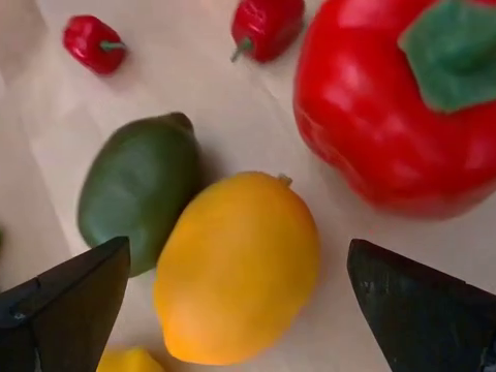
In a photo editor, should I drag the dark green fruit located at (138, 193) left or right to bring it horizontally closer to the yellow-orange lemon?
Answer: right
Using column numbers that increase to the right, is the column of the yellow-orange lemon the bigger number compared with the dark green fruit located at (138, 193)?
Answer: yes
If a scanner read this picture from top to bottom, which of the yellow-orange lemon or the dark green fruit located at (138, 193) would get scanned first?
Answer: the dark green fruit
Which is safer from a crop that removes the bottom part of the photo, the dark green fruit located at (138, 193) or the yellow-orange lemon?
Answer: the dark green fruit
